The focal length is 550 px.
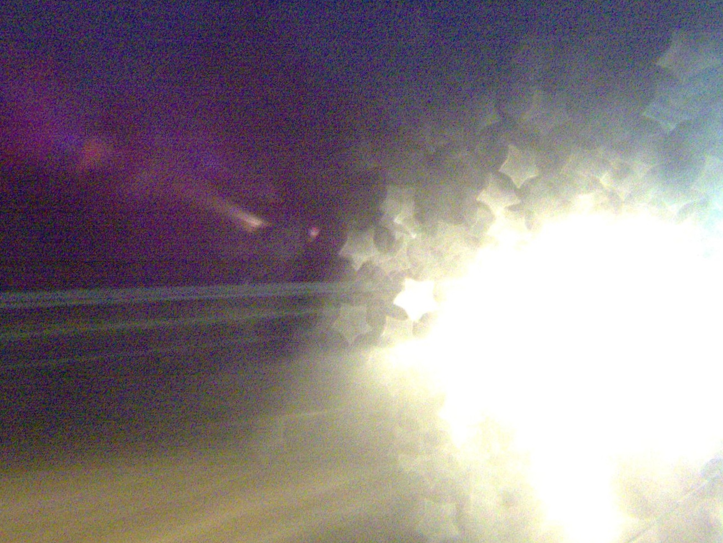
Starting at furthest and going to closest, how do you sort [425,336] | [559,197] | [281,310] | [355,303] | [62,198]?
[559,197] > [62,198] > [355,303] > [281,310] > [425,336]

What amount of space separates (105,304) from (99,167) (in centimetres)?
807

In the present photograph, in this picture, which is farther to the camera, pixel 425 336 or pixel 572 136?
pixel 572 136

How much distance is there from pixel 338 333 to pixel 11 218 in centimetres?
1020

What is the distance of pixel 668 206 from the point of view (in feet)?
160

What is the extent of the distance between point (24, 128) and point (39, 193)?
2812 mm

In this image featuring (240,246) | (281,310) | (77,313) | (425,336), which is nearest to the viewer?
(425,336)

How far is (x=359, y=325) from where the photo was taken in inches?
452

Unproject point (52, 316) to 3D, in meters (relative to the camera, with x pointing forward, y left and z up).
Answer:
(11.64, 6.59, -0.91)

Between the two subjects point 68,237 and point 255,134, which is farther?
point 255,134

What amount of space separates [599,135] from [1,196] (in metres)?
40.9

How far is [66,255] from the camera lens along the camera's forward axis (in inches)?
621

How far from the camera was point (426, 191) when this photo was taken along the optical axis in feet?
97.9

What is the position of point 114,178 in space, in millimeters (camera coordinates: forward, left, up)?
(15432, 7017, 2531)

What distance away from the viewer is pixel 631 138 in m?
41.2

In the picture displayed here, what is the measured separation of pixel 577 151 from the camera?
41.3m

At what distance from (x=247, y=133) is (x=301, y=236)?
15.0 ft

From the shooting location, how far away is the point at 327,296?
54.3 feet

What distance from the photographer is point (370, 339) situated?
31.7 ft

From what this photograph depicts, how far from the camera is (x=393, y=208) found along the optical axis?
24968 mm

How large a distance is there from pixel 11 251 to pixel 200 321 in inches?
262

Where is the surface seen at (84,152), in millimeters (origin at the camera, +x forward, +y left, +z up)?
(16883, 8635, 3556)

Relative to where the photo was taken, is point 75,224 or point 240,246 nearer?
point 75,224
